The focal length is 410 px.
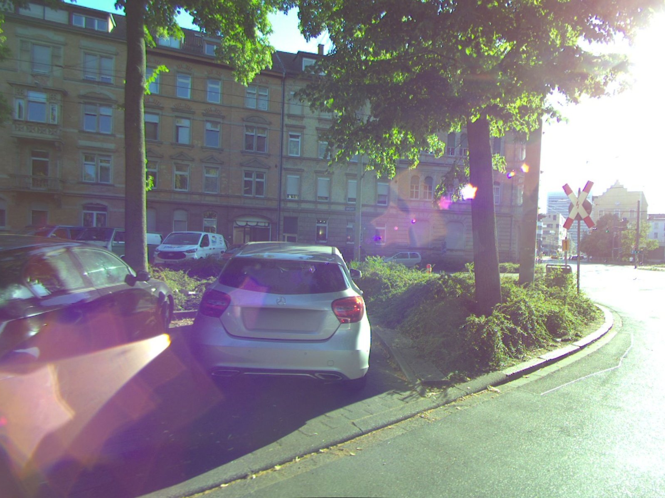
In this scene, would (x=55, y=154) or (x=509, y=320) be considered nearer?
(x=509, y=320)

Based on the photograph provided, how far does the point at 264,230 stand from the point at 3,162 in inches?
773

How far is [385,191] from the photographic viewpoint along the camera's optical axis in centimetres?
3798

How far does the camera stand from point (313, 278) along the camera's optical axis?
405 cm

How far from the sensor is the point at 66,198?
30.1 m

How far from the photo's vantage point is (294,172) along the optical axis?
118 feet

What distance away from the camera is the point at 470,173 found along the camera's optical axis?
6398 millimetres

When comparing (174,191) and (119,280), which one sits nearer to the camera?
(119,280)

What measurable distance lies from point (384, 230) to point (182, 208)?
57.9 feet

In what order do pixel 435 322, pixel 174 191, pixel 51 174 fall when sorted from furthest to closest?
1. pixel 174 191
2. pixel 51 174
3. pixel 435 322

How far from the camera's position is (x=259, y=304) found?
3.68m

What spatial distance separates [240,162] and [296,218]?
21.5ft

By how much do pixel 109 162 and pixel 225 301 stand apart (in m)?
32.2

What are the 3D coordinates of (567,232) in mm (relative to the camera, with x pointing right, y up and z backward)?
(8087, 555, -13916)

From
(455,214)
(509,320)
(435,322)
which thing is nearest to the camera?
(435,322)

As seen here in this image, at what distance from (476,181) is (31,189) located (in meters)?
32.3

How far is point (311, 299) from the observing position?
147 inches

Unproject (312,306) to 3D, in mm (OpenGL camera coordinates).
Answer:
(-183, -502, -3709)

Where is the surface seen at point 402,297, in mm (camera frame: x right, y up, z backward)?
(1191, -783, -6871)

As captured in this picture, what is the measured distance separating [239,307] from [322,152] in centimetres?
328

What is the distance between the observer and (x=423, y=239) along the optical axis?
39099mm

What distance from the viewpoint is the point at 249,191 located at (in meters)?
34.8

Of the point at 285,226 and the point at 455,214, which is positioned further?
the point at 455,214
